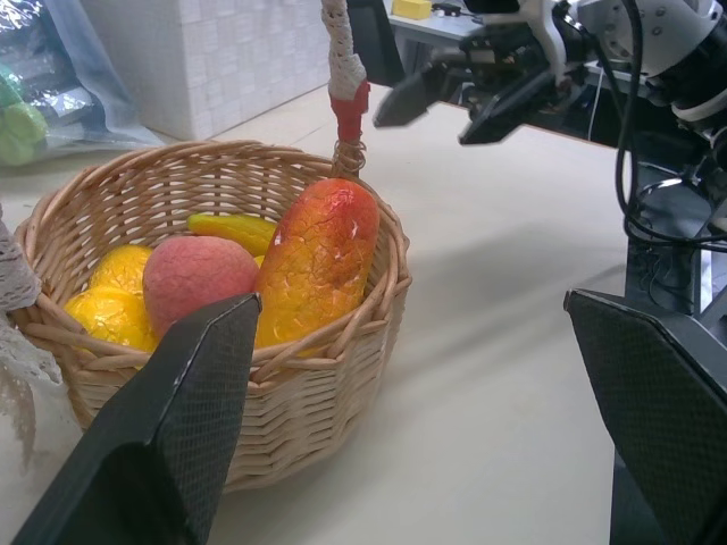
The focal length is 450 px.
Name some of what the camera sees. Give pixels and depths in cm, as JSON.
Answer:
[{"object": "yellow-orange mango", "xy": [318, 253], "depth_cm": 22.8}]

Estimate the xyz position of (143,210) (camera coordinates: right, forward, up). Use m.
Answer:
(-0.145, 0.293, 0.042)

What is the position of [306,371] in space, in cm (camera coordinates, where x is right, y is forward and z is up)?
(-2.3, 17.6, -3.8)

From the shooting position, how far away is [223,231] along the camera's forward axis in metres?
0.31

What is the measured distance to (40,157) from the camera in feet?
1.46

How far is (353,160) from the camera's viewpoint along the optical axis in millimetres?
273

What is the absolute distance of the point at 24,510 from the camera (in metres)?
0.21

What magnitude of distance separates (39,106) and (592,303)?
1.684 ft

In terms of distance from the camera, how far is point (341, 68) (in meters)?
0.22

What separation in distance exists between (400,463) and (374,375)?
5.7 centimetres

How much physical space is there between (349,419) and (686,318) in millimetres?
181

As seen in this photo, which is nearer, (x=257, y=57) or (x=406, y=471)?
(x=406, y=471)

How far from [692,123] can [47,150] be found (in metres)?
0.57

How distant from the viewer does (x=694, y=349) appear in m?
0.07

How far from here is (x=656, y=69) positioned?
0.980ft

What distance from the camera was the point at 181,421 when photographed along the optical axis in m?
0.06

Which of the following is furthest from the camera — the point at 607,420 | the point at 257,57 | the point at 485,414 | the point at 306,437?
the point at 257,57

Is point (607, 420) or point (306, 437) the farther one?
point (306, 437)
